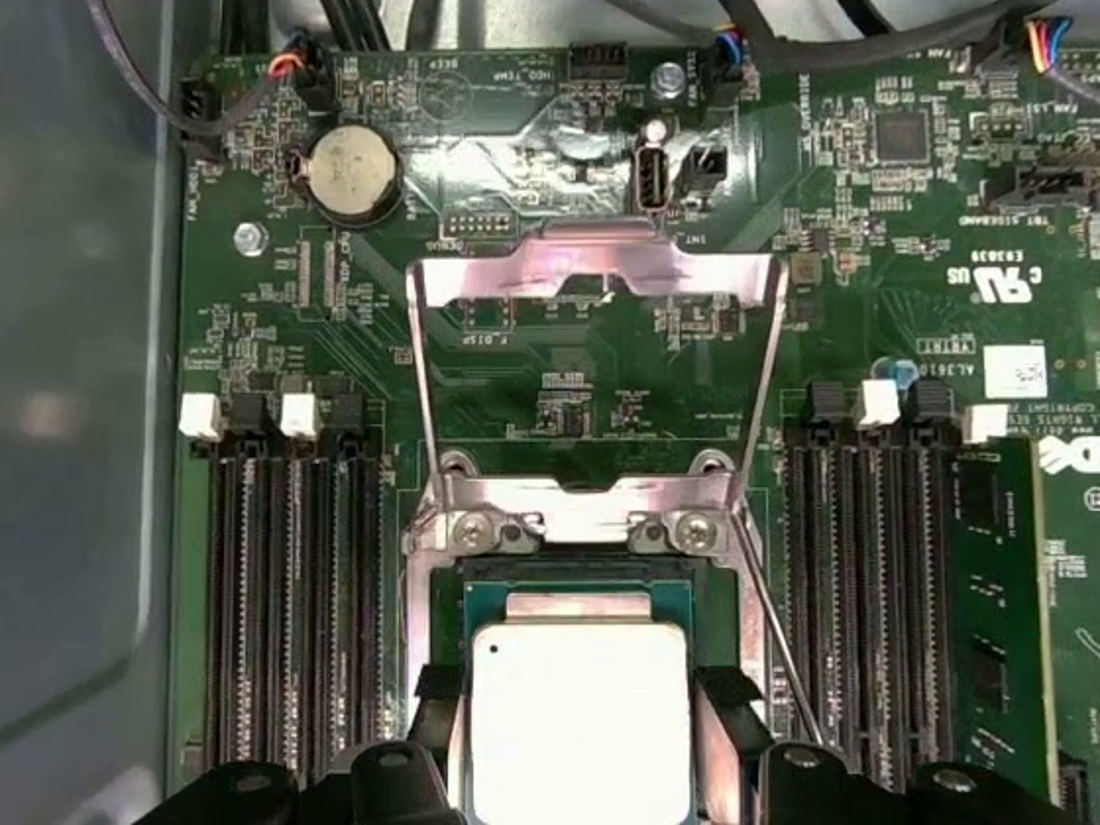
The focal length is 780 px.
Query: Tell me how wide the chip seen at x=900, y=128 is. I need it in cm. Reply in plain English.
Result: About 1.2 cm, judging by the image.
